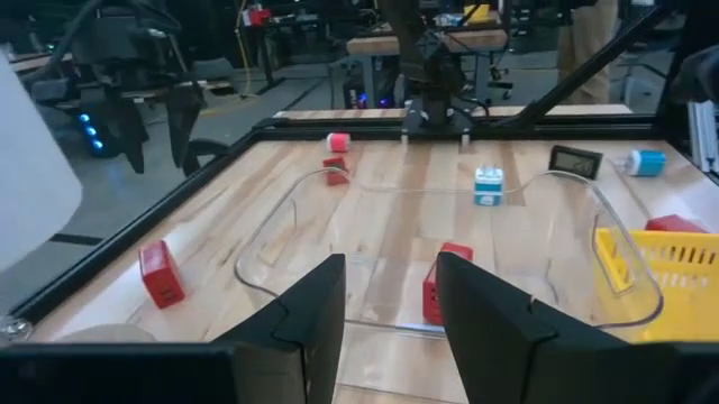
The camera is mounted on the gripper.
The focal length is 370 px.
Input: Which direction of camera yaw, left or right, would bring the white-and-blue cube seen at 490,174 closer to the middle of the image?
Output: Right.
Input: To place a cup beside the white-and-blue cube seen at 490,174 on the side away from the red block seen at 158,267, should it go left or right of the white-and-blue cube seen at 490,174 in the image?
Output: Right.
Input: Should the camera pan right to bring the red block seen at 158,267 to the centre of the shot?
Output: No.
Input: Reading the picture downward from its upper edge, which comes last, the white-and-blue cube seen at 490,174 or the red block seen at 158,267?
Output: The red block.
